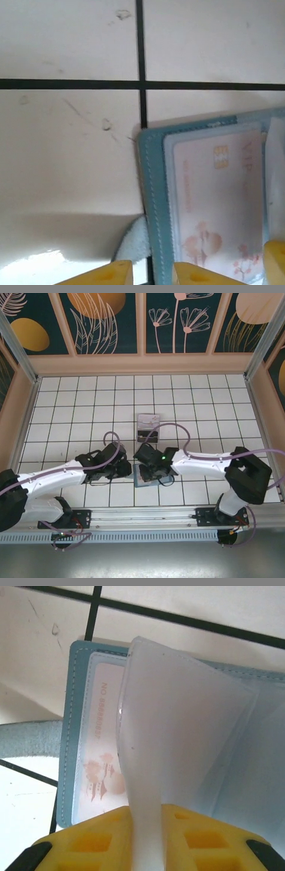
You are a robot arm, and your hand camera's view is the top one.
Whether the pale pink credit card at 218,203 is to the gripper's right.
yes

find the forward offset of the pale pink credit card at 218,203 from the fingertips along the approach axis
66mm

